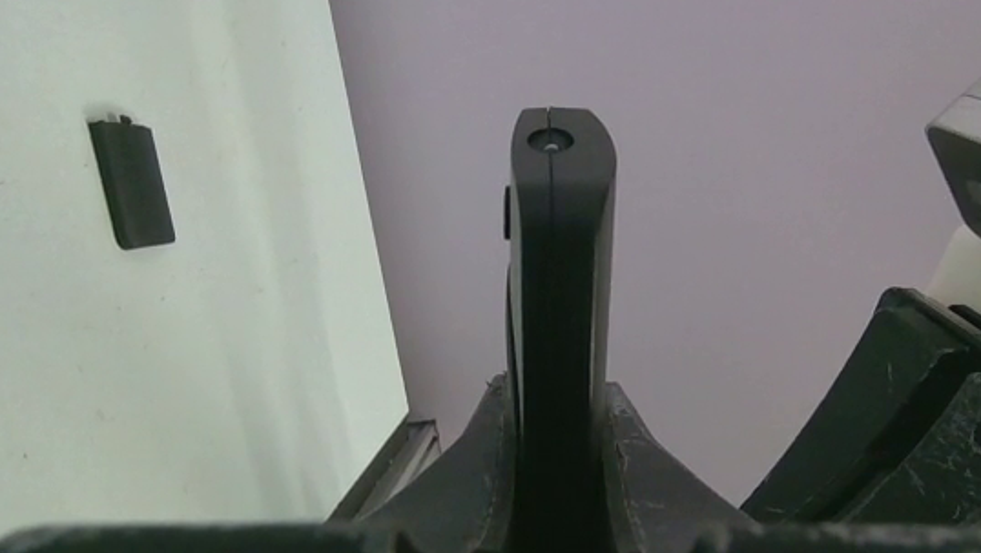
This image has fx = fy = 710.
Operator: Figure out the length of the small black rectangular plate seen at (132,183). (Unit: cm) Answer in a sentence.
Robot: Measured end to end, the small black rectangular plate seen at (132,183) is approximately 6.4 centimetres.
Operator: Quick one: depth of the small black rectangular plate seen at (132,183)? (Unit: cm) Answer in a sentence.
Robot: The small black rectangular plate seen at (132,183) has a depth from the camera of 32.0 centimetres.
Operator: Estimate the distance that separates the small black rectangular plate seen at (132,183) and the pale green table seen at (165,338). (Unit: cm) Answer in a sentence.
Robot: The estimated distance from the pale green table seen at (165,338) to the small black rectangular plate seen at (132,183) is 7.3 centimetres.
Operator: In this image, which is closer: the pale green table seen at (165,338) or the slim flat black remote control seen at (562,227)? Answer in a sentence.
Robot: When the pale green table seen at (165,338) and the slim flat black remote control seen at (562,227) are compared by distance to the camera, the closer is the slim flat black remote control.
